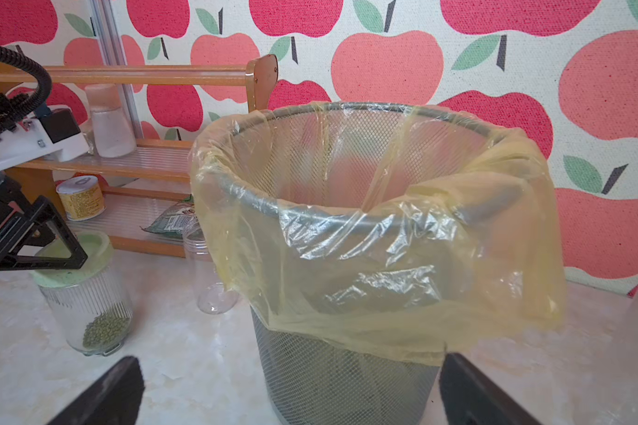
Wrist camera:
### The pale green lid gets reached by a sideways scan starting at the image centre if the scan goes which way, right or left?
left

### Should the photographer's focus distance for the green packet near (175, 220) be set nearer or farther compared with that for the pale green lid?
farther

